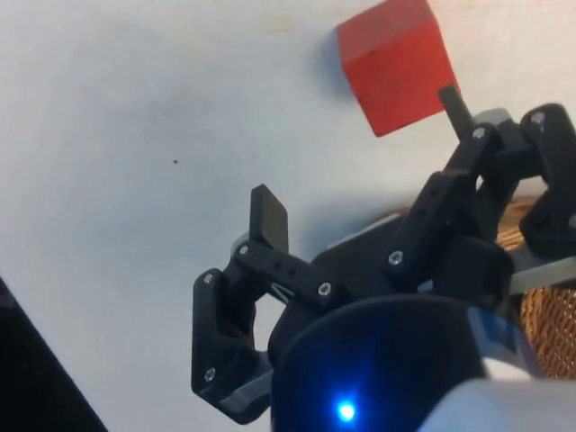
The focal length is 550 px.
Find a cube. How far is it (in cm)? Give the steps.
Location: (394, 60)
Endpoints: (350, 82), (443, 43)
Size in the image = √((443 - 350)² + (82 - 43)²) = 101 px
Actual size ≈ 4.8 cm
Distance from the camera = focal length × actual size / size in the image = 550 × 4.8 / 101 = 26.1 cm
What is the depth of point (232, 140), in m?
0.360
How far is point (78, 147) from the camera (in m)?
0.365
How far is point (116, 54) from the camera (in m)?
0.323
